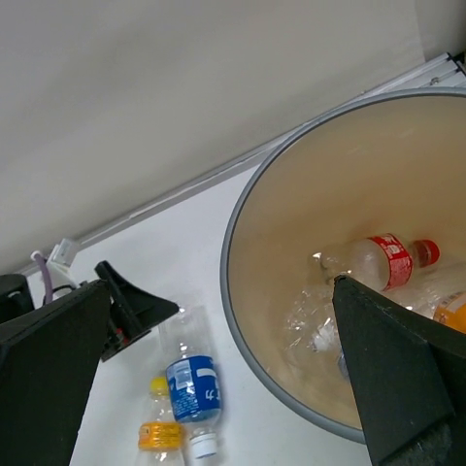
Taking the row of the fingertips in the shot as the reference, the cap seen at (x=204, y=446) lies below it.
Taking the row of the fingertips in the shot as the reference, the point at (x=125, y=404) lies below it.
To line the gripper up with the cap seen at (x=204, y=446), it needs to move 3 cm left.
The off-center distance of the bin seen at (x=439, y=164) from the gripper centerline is 17 cm right.
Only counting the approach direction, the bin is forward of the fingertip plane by 16 cm.
